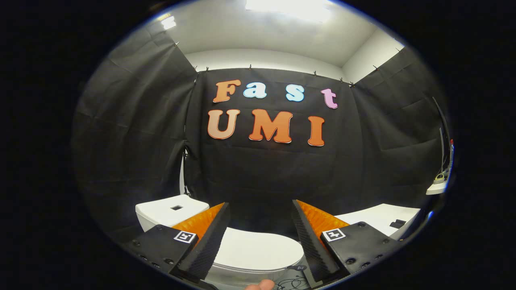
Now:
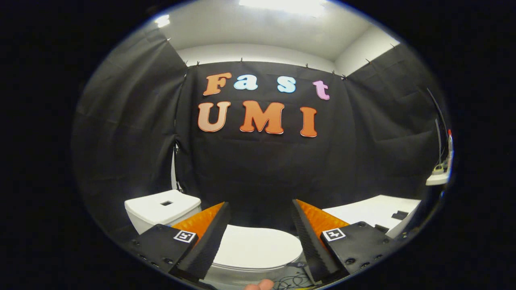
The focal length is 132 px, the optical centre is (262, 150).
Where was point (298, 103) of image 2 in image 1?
[306, 112]
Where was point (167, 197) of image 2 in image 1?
[177, 202]
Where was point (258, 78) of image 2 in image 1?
[266, 86]
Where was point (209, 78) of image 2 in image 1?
[218, 85]
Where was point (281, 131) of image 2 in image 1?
[289, 140]
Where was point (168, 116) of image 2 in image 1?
[178, 121]
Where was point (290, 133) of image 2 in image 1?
[297, 143]
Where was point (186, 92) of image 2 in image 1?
[196, 98]
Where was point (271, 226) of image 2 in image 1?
[275, 232]
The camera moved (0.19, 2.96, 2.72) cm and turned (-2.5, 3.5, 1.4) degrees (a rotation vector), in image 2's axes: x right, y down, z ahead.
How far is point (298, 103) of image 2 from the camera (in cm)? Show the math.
Match in image 1: (306, 112)
Lens distortion: too large to triangulate
Estimated depth ≈ 114.3 cm
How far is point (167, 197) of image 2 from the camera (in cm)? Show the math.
Match in image 1: (177, 202)
Lens distortion: too large to triangulate
Estimated depth ≈ 43.1 cm
